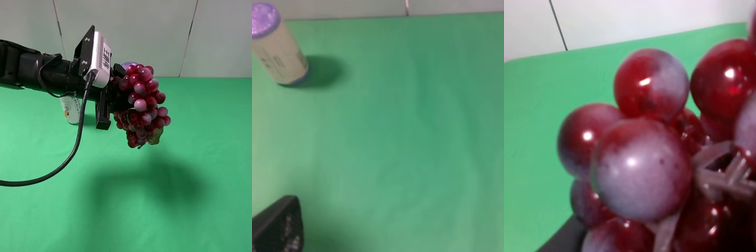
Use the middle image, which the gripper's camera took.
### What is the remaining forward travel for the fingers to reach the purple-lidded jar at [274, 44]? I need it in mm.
339 mm or so.

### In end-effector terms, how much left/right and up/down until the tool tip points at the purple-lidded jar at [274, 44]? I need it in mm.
I'd say 182 mm to the left and 14 mm up.

